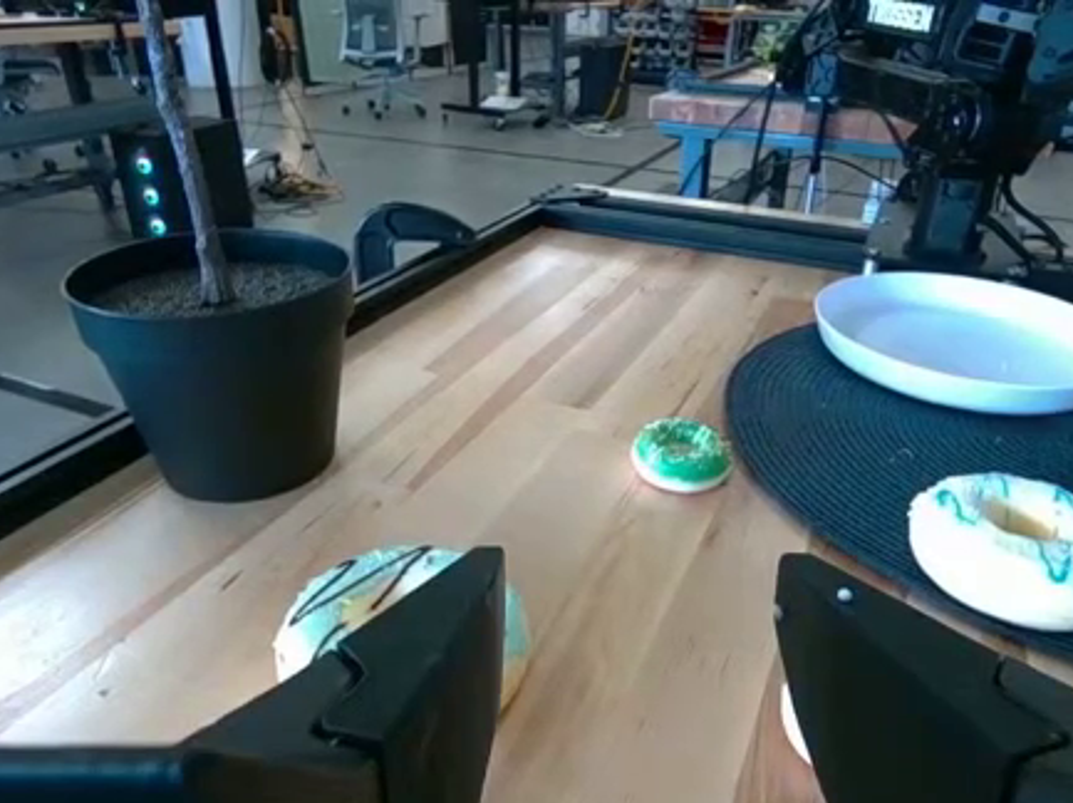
Judging by true size rather than image size, which is smaller: the frosted donut at (1017, 546) or the mint donut at (682, 459)? Answer: the mint donut
relative to the round white plate at (980, 345), is the frosted donut at (1017, 546) down or up in the photo Answer: down
Would a person carrying the round white plate at (980, 345) over to the mint donut at (682, 459) have to move it toward the right or the left side of the photo? Answer: left
The frosted donut at (1017, 546): which way does the mint donut at (682, 459) have to move to get there, right or left? Answer: right
